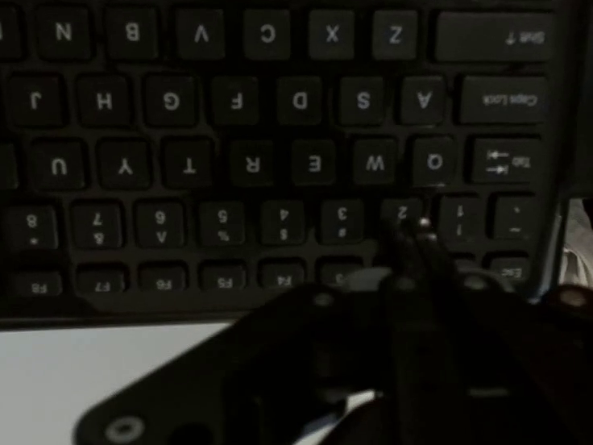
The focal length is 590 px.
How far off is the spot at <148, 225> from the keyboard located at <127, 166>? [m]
0.019 m
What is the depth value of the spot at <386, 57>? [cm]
17.3 cm
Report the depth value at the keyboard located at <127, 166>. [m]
0.176 m
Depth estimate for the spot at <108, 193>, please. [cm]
18.1 cm
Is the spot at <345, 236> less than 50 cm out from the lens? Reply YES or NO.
YES
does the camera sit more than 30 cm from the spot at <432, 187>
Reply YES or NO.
NO
